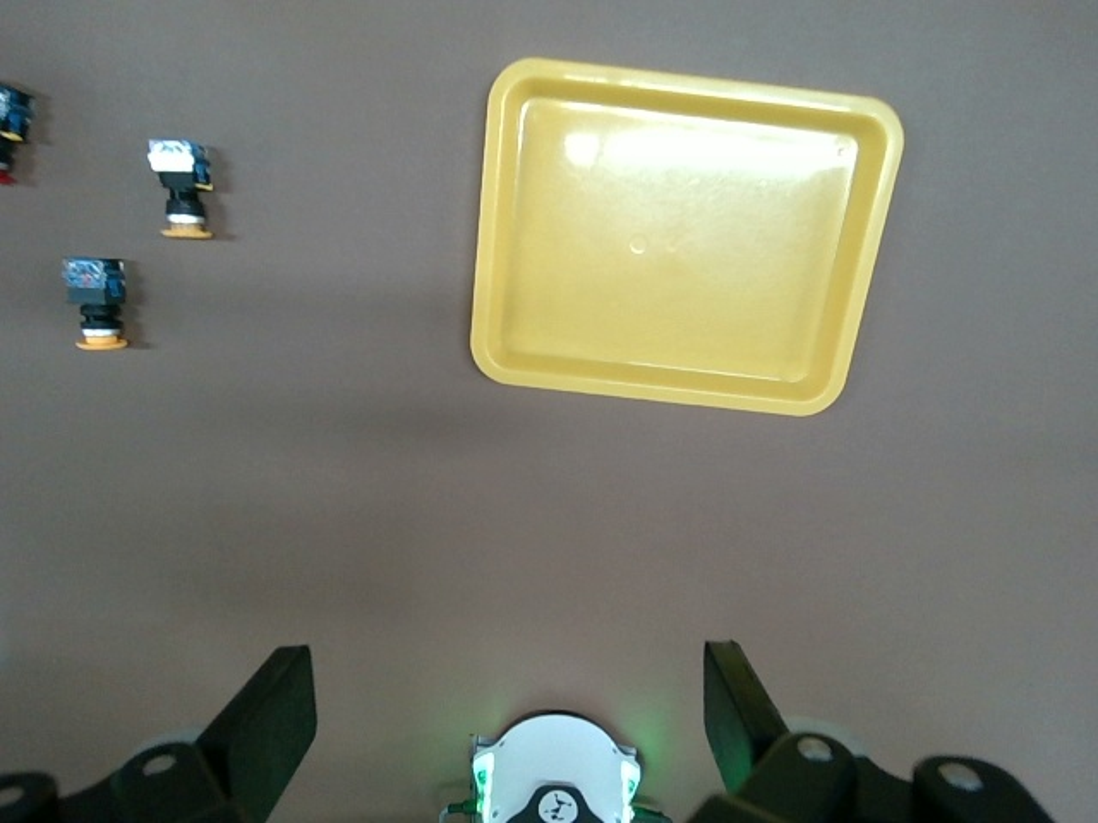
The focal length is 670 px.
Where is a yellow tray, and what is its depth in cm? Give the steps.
Pixel: (676, 249)
Opposite edges: (481, 216), (873, 260)
Size in the image = sqrt((873 - 481)^2 + (260 - 216)^2) = 394 px
True size ≈ 33.1 cm
Distance from the camera = focal length * true size / size in the image = 670 * 33.1 / 394 = 56.3 cm
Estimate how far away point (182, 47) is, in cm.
53.9
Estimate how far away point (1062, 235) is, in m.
0.564
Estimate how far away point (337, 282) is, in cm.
59.4
